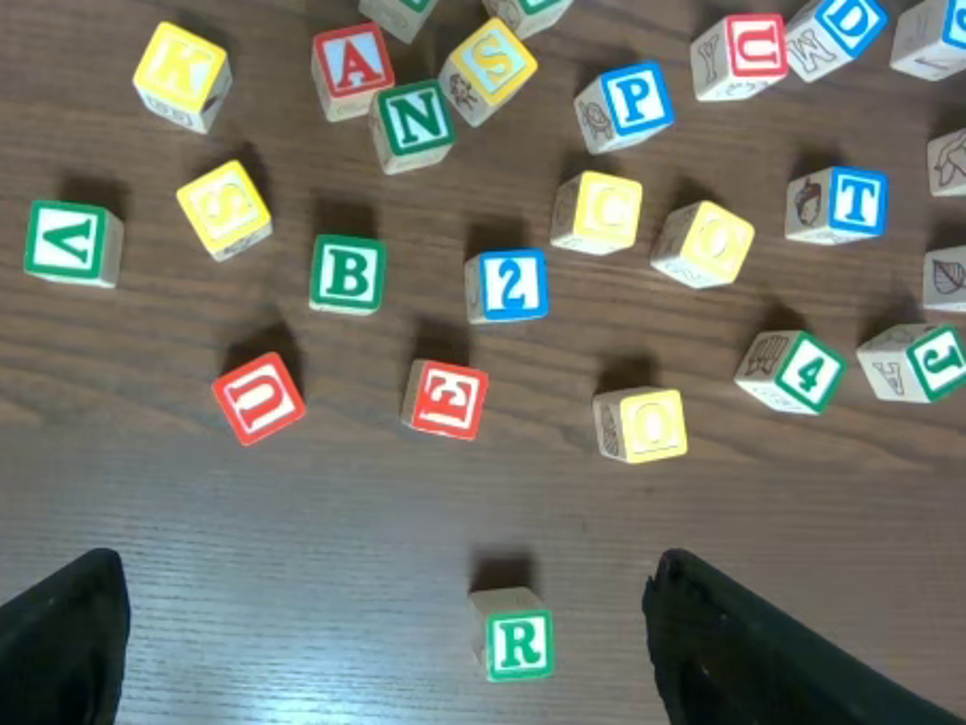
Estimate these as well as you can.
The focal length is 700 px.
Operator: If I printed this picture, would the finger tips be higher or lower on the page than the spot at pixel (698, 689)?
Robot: Higher.
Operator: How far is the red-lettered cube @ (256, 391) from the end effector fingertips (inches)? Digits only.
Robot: 7.9
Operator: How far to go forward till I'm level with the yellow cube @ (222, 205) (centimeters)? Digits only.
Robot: 21.4
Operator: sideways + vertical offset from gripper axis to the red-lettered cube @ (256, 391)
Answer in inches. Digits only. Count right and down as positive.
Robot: [-2.1, 2.8]
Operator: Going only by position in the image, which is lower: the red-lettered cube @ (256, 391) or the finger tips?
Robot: The finger tips.
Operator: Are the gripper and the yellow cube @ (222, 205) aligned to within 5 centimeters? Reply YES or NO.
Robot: NO.
